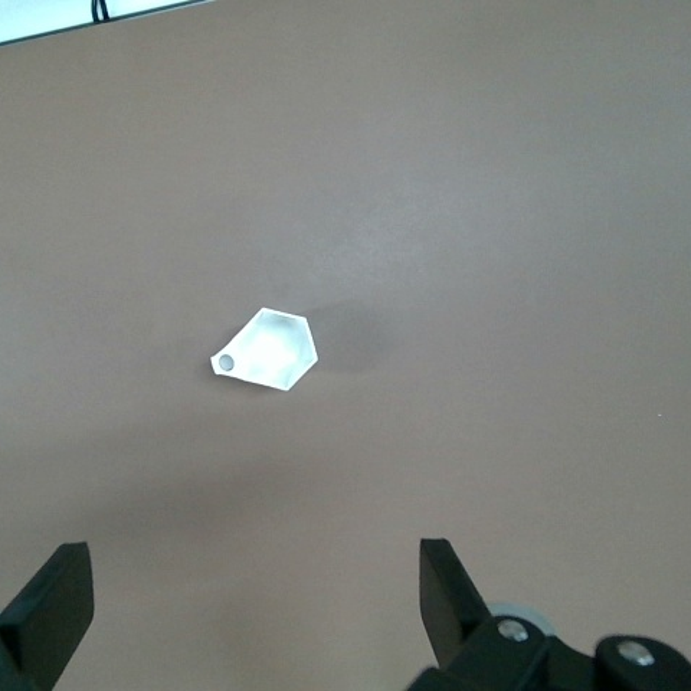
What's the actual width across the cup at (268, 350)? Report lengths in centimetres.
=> 9.9 centimetres.
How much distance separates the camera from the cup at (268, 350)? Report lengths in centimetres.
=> 63.0 centimetres.
